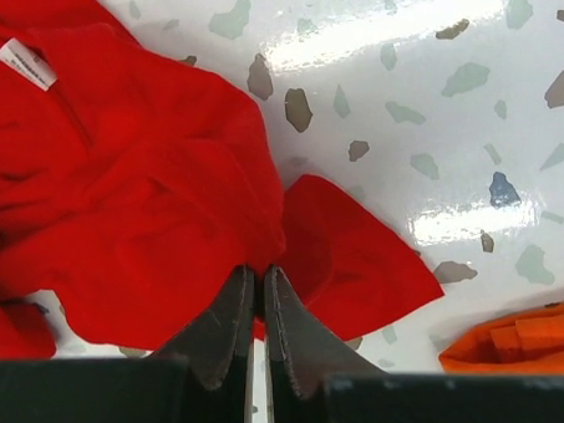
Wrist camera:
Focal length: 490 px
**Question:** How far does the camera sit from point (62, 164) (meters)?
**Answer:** 0.247 meters or so.

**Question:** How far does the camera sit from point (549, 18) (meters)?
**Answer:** 0.207 meters or so.

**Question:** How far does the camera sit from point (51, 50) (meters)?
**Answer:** 0.212 meters or so.

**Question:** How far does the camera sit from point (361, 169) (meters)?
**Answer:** 0.236 meters or so.

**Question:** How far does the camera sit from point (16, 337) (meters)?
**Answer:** 0.255 meters or so.

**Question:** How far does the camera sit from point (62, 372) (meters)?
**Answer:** 0.033 meters or so.

